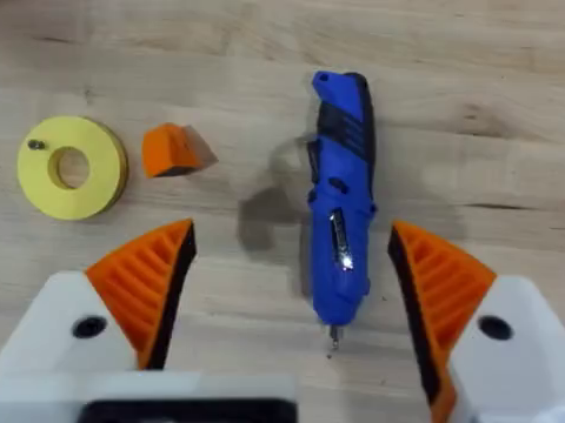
From the lens, the spot at (95, 230) is about 38.8 centimetres away.
The real-world distance between the blue screwdriver @ (340, 201) and the small screw @ (38, 146) is approximately 25.8 centimetres.
Seen from the camera, the small screw @ (38, 146) lies at a depth of 36.2 centimetres.
Seen from the camera, the blue screwdriver @ (340, 201) lies at a depth of 34.0 centimetres.
The estimated distance from the spot at (27, 306) to the spot at (399, 127) is 37.4 centimetres.
From the viewpoint of this photo, the spot at (399, 127) is 37.3 centimetres away.
